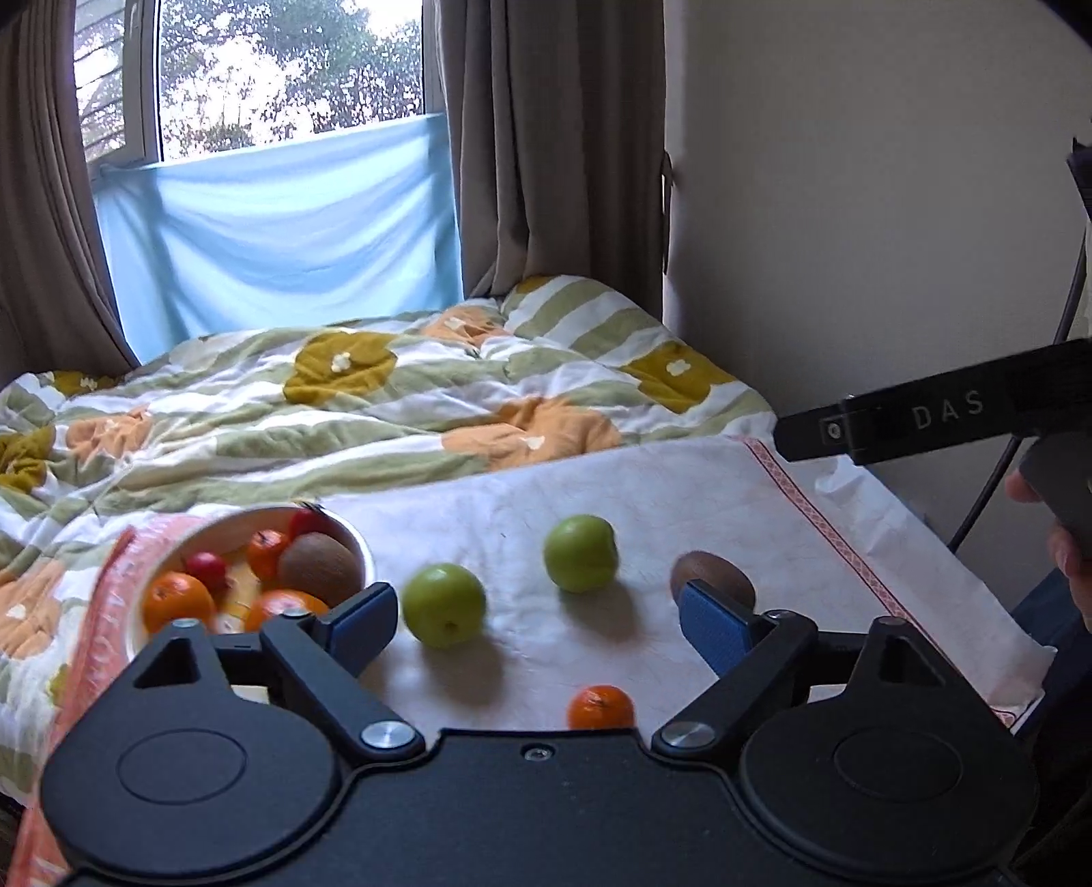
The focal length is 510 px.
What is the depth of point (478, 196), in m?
1.189
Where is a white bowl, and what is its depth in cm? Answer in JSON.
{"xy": [222, 537], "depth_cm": 35.4}
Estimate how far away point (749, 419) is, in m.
0.782
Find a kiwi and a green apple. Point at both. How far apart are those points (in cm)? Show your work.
Kiwi: at (695, 565), depth ≈ 32.5 cm
Green apple: at (578, 553), depth ≈ 32.9 cm
Offset across the image ≈ 8.0 cm
Depth offset = 32.9 − 32.5 = 0.4 cm
Straight-line distance = √(offset across the image² + depth offset²) = √(8.0² + 0.4²) = 8.0 cm
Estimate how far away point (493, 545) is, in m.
0.389
